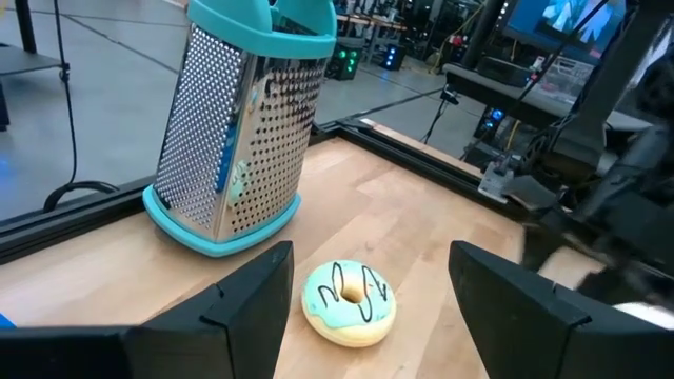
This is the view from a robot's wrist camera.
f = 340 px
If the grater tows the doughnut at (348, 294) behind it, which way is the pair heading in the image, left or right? left
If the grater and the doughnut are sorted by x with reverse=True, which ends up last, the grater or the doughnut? the grater
